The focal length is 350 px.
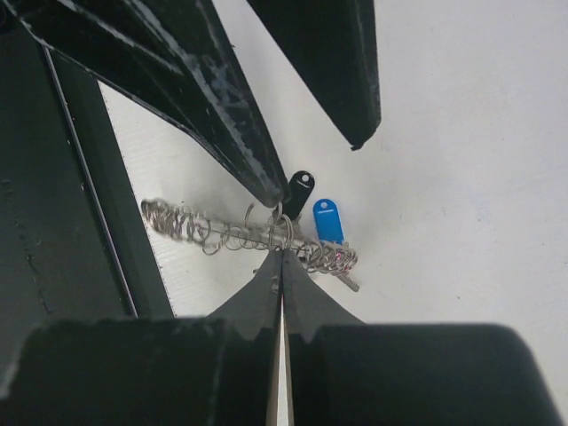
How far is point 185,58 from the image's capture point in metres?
0.065

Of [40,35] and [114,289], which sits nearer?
[40,35]

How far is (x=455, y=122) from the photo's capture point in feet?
1.060

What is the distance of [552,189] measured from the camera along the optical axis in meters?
0.334

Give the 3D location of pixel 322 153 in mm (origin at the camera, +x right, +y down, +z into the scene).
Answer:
(34, -58, 313)

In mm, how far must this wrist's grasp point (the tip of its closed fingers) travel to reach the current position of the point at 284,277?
39

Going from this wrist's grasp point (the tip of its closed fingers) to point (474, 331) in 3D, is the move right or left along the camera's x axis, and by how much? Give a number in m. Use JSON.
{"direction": "right", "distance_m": 0.020}

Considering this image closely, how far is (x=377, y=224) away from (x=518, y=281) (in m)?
0.154

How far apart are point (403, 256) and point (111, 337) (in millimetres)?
318

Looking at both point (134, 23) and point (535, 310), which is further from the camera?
point (535, 310)

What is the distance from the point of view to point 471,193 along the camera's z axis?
0.327 m

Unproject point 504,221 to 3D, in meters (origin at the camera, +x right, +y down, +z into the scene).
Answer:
(0.212, 0.003, 0.331)

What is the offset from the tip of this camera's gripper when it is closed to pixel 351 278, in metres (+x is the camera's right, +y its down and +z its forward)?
(0.063, 0.038, 0.169)

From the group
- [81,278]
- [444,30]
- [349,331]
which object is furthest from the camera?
[444,30]

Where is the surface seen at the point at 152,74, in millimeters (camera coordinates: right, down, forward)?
(-34, -37, 88)

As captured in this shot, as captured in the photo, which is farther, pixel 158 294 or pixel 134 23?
pixel 158 294

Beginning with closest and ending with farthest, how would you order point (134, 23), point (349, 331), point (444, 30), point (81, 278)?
point (349, 331), point (134, 23), point (81, 278), point (444, 30)

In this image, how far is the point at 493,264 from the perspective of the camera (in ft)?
1.087

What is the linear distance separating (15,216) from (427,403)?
35.2 centimetres

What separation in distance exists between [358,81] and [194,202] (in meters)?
0.237

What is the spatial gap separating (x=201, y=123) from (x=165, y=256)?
0.243m

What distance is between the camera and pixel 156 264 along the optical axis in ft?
1.000

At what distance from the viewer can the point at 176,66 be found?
0.071 m

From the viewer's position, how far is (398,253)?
0.322 meters

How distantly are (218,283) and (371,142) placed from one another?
188 mm

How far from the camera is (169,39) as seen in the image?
0.064m

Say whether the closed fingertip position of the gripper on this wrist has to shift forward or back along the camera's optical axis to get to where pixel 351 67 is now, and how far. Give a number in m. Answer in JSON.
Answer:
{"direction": "back", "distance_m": 0.060}
